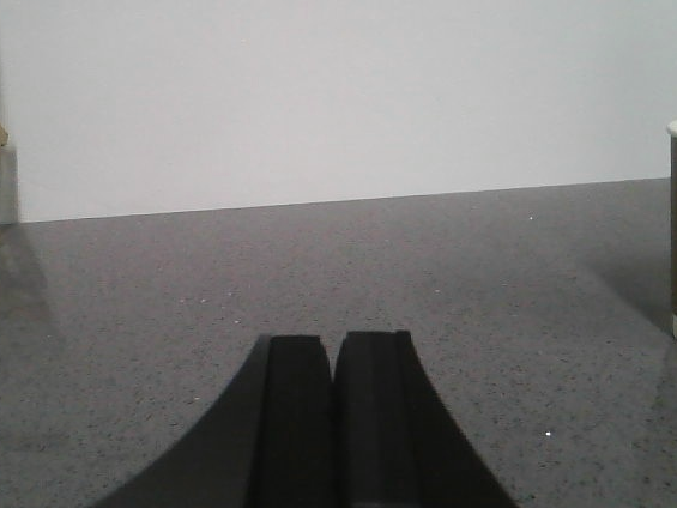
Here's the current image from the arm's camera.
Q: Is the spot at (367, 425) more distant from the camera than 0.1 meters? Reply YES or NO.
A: NO
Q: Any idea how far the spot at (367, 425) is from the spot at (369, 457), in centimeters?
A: 0.7 centimeters
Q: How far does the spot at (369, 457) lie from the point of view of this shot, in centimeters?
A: 7.9 centimeters
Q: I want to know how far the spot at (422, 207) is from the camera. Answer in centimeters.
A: 67.7 centimeters
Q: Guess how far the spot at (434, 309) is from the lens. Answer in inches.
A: 17.3 inches
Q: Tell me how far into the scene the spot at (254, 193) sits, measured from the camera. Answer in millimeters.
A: 721 millimeters
